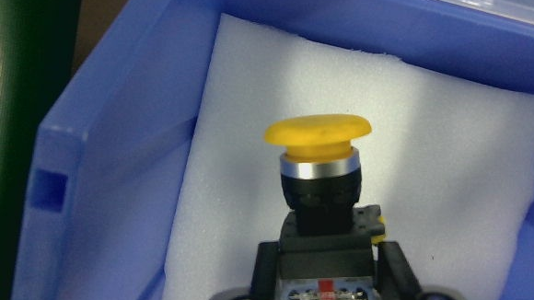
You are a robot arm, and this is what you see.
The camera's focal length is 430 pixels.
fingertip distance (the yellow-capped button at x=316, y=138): 5.0 cm
